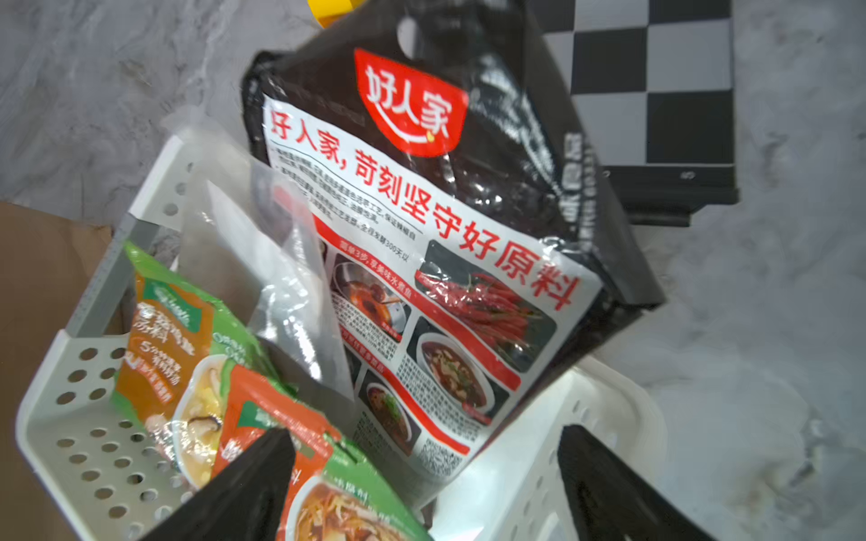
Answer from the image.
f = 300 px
[request] How far to the left or right of where the gripper is pointing is the white basket at pixel (115,489)? I need it in meters.
[reply] Left by 0.184 m
[request] Report the distance the white basket at pixel (115,489) lies ahead of the fingertips along the gripper's heading. I need it in meters.
[reply] Approx. 0.041 m
